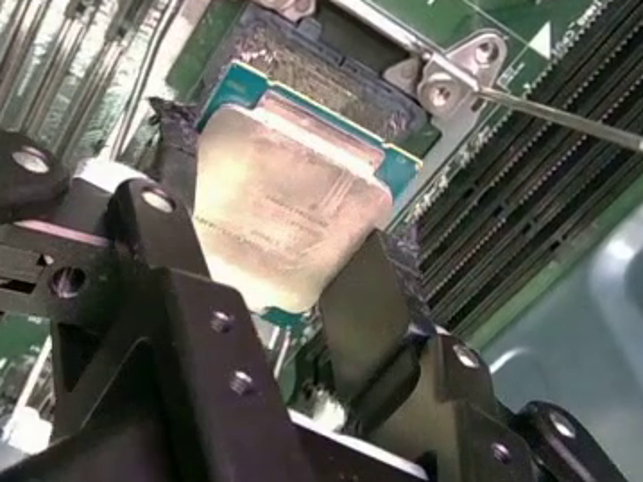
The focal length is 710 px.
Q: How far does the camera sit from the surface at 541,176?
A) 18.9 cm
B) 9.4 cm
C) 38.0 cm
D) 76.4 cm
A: A
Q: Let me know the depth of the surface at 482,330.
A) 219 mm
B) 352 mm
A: A
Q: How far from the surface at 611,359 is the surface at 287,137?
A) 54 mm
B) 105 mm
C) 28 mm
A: B
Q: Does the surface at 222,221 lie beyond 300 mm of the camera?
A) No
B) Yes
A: A
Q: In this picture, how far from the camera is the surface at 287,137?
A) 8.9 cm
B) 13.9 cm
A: B
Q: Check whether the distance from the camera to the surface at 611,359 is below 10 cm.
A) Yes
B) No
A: B
